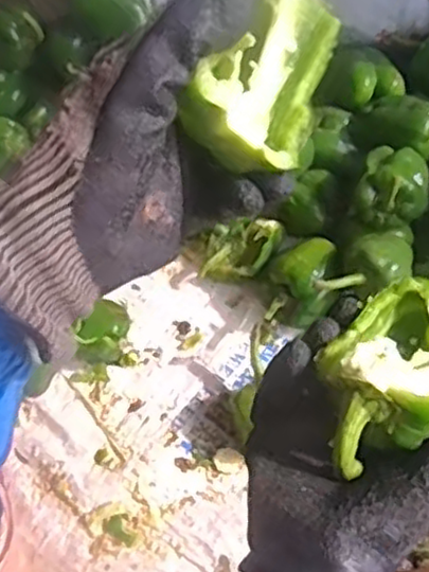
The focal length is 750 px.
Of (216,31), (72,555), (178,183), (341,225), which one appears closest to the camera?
(216,31)

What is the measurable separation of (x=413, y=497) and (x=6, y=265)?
0.674 feet

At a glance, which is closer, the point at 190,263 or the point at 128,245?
the point at 128,245

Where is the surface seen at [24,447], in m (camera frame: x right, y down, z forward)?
(-0.192, 0.164, 0.757)

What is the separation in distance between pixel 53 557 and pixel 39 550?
0.016 meters

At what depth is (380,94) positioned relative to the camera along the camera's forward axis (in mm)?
833

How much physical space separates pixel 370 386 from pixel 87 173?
15.1 cm

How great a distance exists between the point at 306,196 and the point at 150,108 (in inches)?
22.14

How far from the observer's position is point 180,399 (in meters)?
0.787

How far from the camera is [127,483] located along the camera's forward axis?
72.7cm

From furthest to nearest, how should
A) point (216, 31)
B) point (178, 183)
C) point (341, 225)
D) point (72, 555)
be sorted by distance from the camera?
1. point (341, 225)
2. point (72, 555)
3. point (178, 183)
4. point (216, 31)

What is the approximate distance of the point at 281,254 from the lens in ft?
2.653

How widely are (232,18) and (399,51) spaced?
66.6cm

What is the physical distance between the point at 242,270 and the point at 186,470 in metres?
0.223

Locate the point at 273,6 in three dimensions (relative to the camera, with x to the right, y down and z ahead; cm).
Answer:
(2.4, -11.1, 30.6)

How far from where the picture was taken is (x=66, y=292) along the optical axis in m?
0.277

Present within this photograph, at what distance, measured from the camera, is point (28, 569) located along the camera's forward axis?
711 millimetres

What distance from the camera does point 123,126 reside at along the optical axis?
0.263 metres

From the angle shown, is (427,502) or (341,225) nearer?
(427,502)

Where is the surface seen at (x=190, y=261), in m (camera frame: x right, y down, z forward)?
(-0.028, -0.028, 0.855)

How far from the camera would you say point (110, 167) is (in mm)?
267

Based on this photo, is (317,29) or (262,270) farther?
(262,270)

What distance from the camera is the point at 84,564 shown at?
70.9 cm
